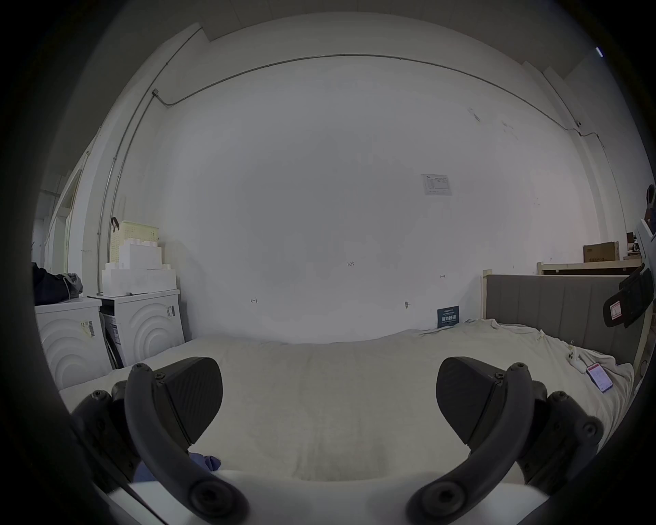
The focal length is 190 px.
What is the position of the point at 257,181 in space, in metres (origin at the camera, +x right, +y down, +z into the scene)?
(-0.504, -0.575, 1.226)

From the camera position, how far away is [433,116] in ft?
3.814

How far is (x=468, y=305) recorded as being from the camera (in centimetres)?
110.3

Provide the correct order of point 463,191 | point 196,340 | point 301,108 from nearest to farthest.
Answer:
point 196,340
point 463,191
point 301,108

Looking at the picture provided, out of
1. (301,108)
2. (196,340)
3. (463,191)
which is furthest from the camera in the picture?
(301,108)

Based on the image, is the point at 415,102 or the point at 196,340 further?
the point at 415,102

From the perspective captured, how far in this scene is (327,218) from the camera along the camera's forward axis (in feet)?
3.894

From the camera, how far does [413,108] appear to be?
1.176 meters

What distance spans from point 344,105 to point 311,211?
962 millimetres

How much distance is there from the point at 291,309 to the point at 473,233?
4.453ft

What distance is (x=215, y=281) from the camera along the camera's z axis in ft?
3.996

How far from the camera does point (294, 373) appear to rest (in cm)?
71.0

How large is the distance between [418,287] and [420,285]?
16 millimetres

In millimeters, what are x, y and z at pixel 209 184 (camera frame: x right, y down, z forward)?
(-937, -620, 1252)

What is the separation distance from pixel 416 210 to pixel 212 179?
151.9cm

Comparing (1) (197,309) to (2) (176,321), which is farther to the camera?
(1) (197,309)

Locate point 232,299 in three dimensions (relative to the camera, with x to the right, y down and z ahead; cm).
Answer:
(-65.9, 24.7, 120.3)

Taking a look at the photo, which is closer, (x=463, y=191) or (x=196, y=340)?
(x=196, y=340)

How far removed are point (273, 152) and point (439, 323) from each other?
166.2 centimetres

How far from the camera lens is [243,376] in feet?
2.154

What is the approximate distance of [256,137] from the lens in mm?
1243

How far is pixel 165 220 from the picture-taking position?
1.273 m

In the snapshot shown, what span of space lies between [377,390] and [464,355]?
1.408ft
